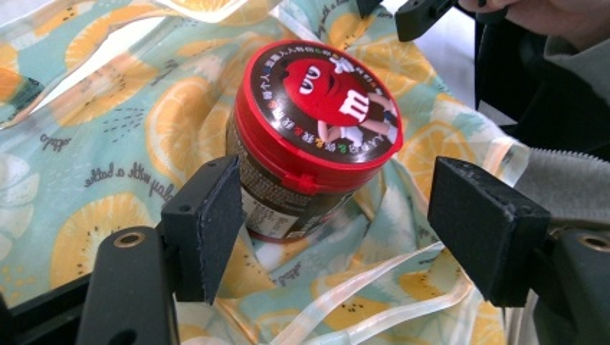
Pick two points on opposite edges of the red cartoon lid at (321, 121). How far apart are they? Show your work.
Real size ≈ 6.0 cm
Edges: (251, 60), (376, 169)
Apparent size = √((376 - 251)² + (169 - 60)²) = 166 px
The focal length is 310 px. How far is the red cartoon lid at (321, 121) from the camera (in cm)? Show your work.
Distance from the camera = focal length × real size / apparent size = 310 × 6.0 / 166 = 11.2 cm
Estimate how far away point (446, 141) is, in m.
0.165
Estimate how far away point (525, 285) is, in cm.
7.3
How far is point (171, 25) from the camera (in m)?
0.147
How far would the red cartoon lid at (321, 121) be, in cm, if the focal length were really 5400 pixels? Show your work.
Distance from the camera = focal length × real size / apparent size = 5400 × 6.0 / 166 = 195.2 cm
